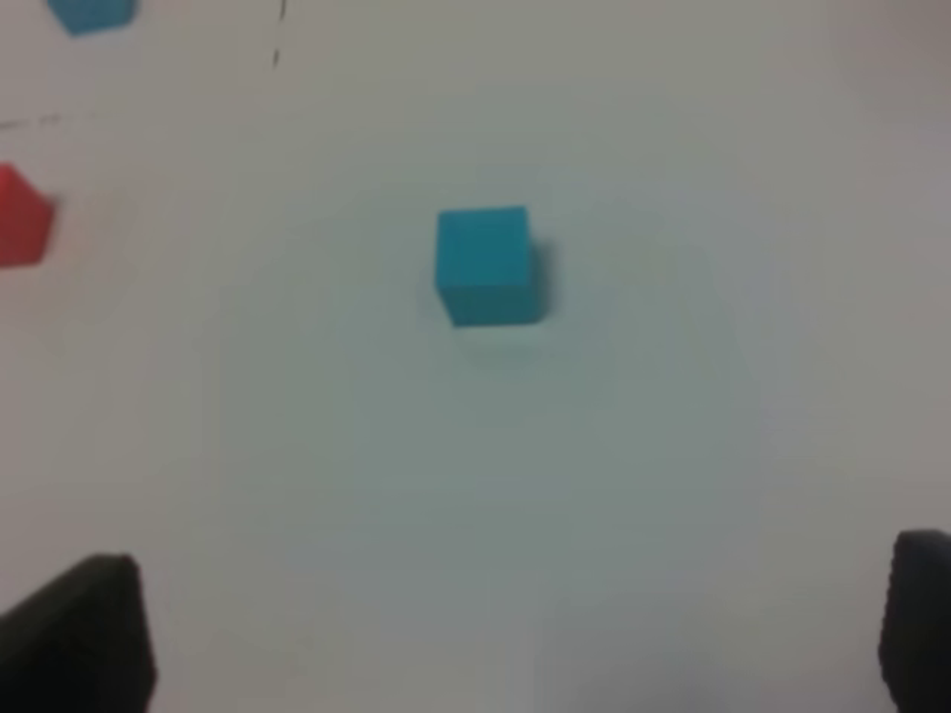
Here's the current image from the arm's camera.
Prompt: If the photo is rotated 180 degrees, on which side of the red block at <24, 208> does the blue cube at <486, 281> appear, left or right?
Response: left

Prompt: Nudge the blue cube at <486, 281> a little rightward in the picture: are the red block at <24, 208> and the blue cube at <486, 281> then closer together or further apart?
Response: further apart

